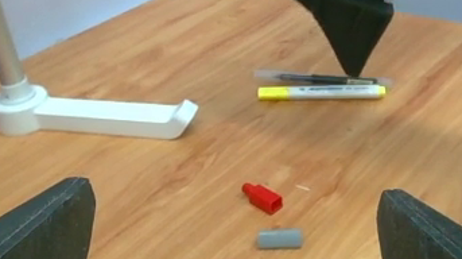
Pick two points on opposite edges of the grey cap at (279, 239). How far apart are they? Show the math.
Physical size ≈ 3.1 cm
Endpoints: (257, 239), (302, 239)
Apparent size = 302 - 257 = 45 px
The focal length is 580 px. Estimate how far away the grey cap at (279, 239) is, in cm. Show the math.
Depth = focal length · physical size / apparent size = 580 · 3.1 / 45 = 40.0 cm
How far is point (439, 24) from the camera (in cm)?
69.4
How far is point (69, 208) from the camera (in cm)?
12.8
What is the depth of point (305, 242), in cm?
40.6
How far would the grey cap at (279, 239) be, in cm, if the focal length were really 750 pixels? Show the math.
Depth = focal length · physical size / apparent size = 750 · 3.1 / 45 = 51.7 cm
